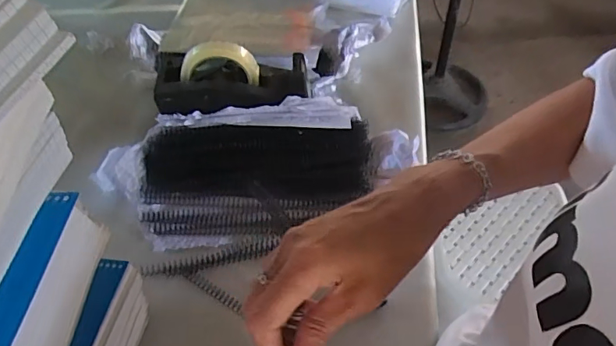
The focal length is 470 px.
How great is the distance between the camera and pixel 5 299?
0.943 ft

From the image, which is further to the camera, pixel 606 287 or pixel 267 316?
pixel 267 316

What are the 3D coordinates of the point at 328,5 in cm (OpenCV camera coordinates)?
(3.5, -28.5, 79.5)

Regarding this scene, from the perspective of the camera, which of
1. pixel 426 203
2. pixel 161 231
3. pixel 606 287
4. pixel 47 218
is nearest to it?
pixel 606 287

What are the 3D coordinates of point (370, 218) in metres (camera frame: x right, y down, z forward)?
(0.037, 0.027, 0.275)

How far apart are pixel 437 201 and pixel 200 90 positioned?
383mm

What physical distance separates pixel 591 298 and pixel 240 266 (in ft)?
1.22

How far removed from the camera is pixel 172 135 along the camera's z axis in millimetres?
603

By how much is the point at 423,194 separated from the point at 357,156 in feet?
1.01

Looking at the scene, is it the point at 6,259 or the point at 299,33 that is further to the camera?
the point at 299,33

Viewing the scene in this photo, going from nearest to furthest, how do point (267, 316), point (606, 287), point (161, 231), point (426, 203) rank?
point (606, 287), point (267, 316), point (426, 203), point (161, 231)

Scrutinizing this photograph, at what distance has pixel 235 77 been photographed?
590 millimetres

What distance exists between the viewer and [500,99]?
1691 mm

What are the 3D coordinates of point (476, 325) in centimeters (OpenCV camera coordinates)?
(14.5, 13.1, 40.2)

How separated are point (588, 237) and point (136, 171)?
1.620 feet

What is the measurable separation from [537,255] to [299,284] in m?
0.13

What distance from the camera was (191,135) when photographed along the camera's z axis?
600 millimetres

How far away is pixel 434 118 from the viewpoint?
5.399ft

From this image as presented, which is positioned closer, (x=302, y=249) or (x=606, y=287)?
(x=606, y=287)

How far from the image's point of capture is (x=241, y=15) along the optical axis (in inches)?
28.45

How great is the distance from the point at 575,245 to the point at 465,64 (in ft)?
5.49

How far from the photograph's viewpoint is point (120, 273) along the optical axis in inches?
16.16

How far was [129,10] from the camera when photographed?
32.37 inches
